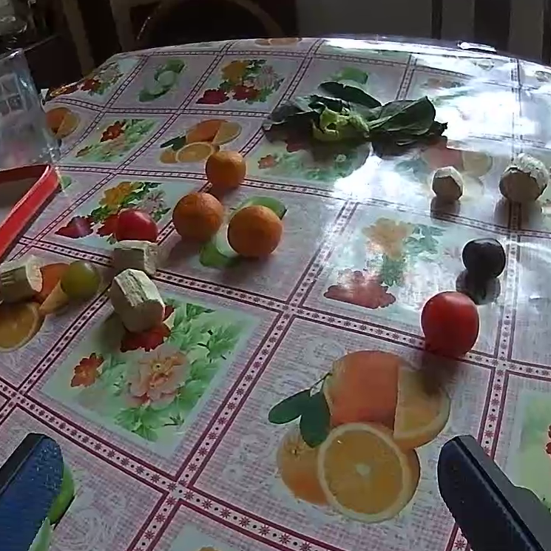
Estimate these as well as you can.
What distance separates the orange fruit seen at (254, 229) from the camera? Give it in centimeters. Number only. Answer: 28.9
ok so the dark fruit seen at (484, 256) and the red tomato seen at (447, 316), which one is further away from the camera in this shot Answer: dark fruit
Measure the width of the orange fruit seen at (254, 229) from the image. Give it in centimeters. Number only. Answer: 3.5
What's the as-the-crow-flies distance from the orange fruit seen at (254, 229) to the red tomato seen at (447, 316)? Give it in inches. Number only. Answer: 5.3
